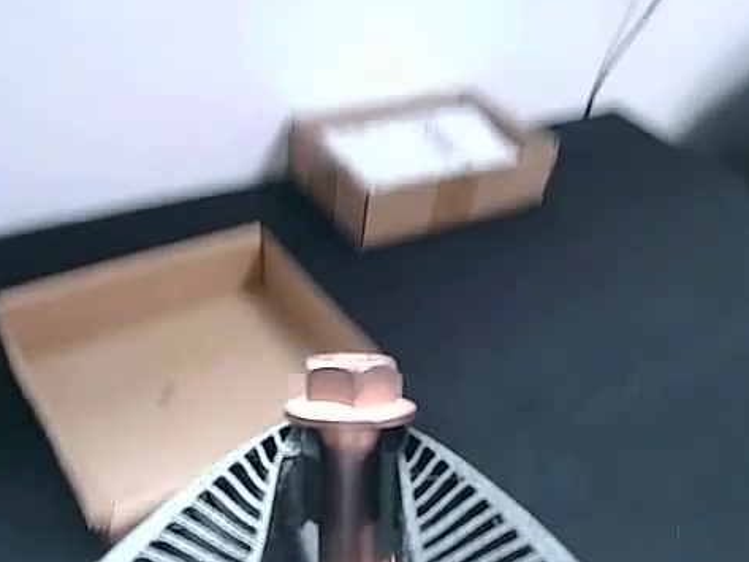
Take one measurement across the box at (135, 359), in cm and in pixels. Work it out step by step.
Real size: about 19.2 cm
Opposite edges: (43, 427), (284, 252)
Apparent size = sqrt((284 - 43)^2 + (427 - 252)^2) = 298 px
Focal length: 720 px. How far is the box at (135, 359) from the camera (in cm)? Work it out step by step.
Distance = focal length * real size / apparent size = 720 * 19.2 / 298 = 46.4 cm
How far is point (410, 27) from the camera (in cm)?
67.2
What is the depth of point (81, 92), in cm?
53.6
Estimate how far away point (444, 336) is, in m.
0.526
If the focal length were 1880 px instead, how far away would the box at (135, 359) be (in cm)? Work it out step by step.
Distance = focal length * real size / apparent size = 1880 * 19.2 / 298 = 121.1 cm
